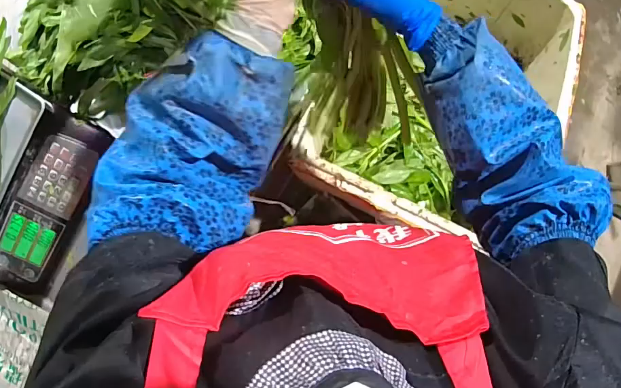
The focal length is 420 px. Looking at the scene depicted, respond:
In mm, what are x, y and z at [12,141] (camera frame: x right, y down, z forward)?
(-461, -95, 532)

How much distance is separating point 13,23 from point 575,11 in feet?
3.869

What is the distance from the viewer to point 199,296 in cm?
24.6

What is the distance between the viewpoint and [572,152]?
1373 mm

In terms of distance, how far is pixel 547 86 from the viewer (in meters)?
0.752

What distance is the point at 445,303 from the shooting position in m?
0.236

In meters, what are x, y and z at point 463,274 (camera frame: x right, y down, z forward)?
(0.099, 0.048, 0.250)

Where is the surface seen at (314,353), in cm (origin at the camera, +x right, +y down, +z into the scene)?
(0.3, 7.0, 17.5)

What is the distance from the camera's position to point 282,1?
31.3 cm

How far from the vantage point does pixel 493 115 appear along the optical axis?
311 mm

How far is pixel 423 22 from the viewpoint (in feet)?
1.061

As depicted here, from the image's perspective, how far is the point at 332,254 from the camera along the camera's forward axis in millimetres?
285

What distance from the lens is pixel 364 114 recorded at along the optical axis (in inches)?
18.70

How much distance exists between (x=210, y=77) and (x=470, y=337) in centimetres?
24.3
